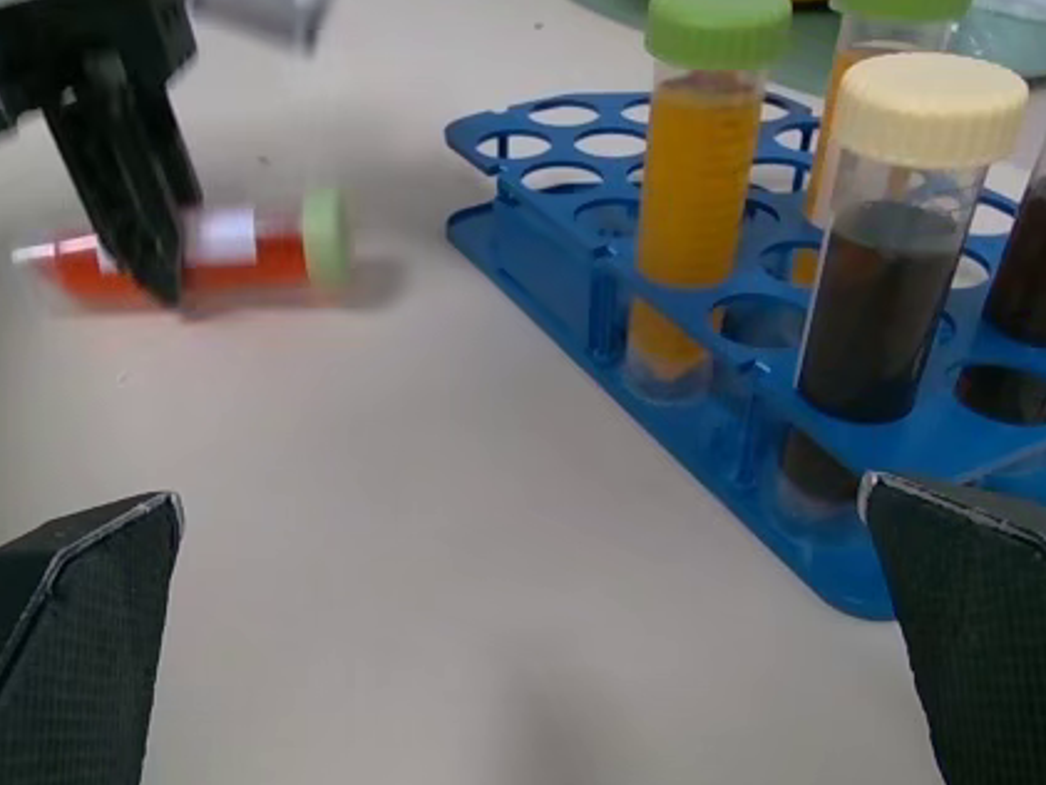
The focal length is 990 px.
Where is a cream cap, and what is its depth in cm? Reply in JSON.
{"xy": [913, 108], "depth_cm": 18.9}
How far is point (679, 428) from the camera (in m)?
0.281
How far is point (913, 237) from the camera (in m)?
0.202
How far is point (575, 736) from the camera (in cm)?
20.6
